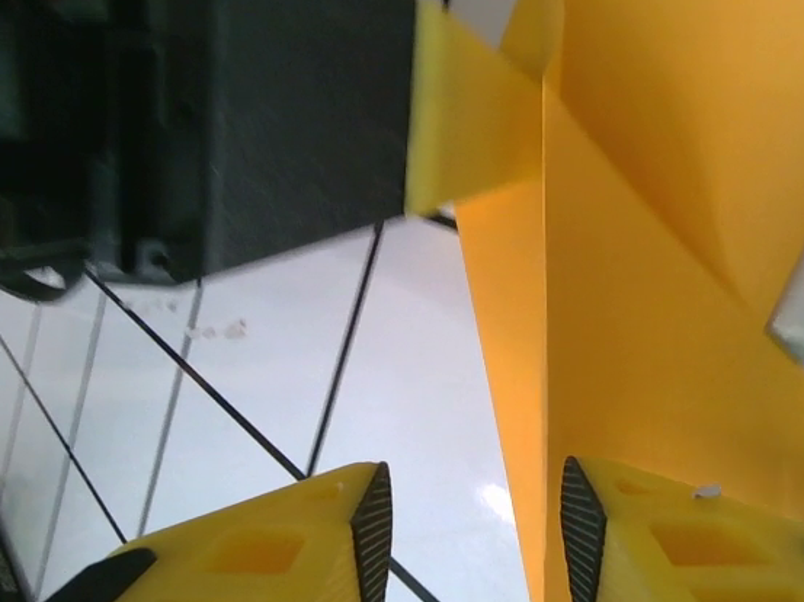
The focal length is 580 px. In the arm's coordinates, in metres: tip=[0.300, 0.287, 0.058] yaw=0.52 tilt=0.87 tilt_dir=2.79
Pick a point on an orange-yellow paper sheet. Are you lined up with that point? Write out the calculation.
Orange-yellow paper sheet: at (724, 54)
Where the gripper would land if lowered vertically: (601, 455)
Offset right in the image ≈ 0.034 m
Offset up in the image ≈ 0.084 m
Image right, in the arm's axes = (cos(yaw), sin(yaw)) = (cos(0.52), sin(0.52)) = (0.868, 0.497)
Image up, in the arm's axes = (-sin(yaw), cos(yaw)) = (-0.497, 0.868)
Move = offset right × image right + offset up × image up = 0.034 × (0.868, 0.497) + 0.084 × (-0.497, 0.868) = (-0.012, 0.090) m
Goal = tip + move = (0.300, 0.287) + (-0.012, 0.090) = (0.288, 0.377) m
Length of the move = √((-0.012)² + 0.090²) = 0.091 m
Lined up (within 0.02 m)? 0.091 ≥ 0.02, so no
